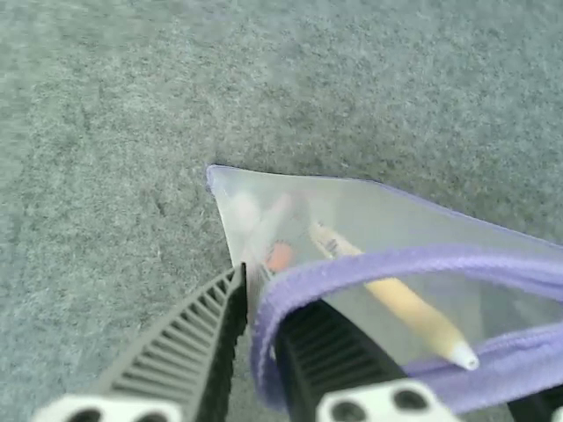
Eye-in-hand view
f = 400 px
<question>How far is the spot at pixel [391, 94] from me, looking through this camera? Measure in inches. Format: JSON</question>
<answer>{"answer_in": 13.3}</answer>
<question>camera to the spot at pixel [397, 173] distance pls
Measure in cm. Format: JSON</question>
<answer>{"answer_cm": 33.2}</answer>
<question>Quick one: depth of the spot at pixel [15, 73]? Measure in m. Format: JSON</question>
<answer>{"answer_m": 0.265}</answer>
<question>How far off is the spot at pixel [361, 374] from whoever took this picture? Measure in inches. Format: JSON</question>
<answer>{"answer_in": 3.4}</answer>
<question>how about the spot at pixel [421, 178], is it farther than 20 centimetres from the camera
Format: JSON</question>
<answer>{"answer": true}</answer>
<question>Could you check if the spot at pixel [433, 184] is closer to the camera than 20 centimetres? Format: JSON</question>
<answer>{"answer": false}</answer>
